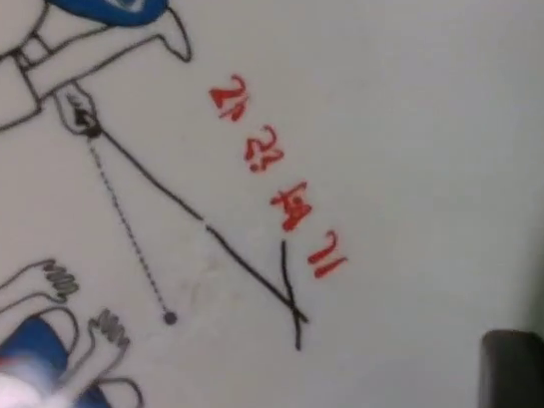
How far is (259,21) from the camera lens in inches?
5.10

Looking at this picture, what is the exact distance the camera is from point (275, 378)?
13.5 cm

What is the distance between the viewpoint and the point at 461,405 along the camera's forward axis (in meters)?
0.137

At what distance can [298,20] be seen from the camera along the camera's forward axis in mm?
130

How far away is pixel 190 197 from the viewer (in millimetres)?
132

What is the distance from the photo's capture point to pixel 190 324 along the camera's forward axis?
13.4 centimetres

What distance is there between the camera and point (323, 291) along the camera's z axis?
0.135m

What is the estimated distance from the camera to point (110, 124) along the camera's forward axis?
13.1 centimetres
